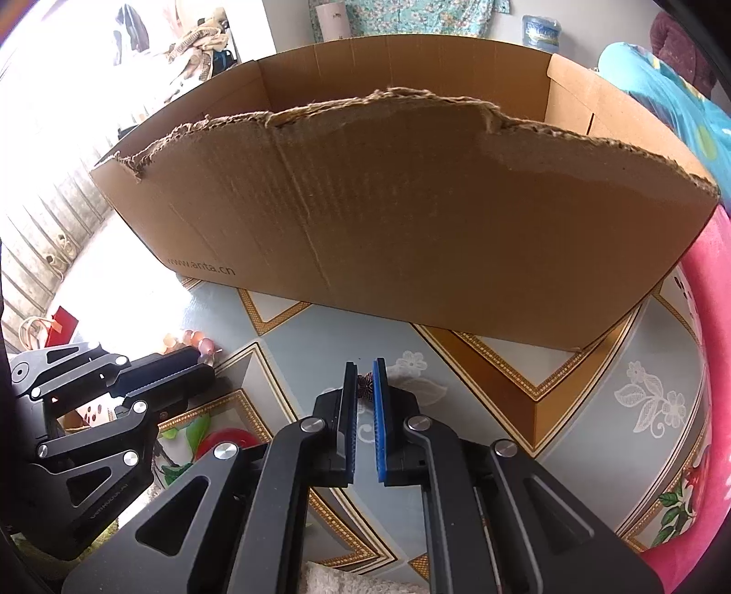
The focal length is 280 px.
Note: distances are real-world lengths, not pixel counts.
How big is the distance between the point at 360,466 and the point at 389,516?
27mm

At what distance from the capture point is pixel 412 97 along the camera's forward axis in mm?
48

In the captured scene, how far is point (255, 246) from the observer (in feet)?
0.400

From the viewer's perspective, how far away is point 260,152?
7.2 cm

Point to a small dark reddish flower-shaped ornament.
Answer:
[366, 386]

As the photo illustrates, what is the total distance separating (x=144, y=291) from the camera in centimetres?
19.3

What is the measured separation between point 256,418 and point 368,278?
0.090 m

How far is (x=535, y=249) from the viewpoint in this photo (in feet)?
0.246

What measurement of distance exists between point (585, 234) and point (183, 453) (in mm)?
206

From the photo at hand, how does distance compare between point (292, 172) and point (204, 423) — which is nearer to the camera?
point (292, 172)

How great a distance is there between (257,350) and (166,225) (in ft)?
0.297

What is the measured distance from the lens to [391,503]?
99 millimetres

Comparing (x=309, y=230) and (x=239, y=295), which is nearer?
(x=309, y=230)

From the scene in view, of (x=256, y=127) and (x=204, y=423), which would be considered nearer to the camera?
(x=256, y=127)

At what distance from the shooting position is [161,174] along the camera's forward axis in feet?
0.292

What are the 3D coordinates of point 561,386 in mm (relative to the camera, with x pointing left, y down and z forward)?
(-101, 43, 112)

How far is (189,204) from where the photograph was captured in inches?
4.14

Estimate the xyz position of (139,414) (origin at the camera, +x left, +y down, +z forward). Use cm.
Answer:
(10.0, 5.0, 8.9)
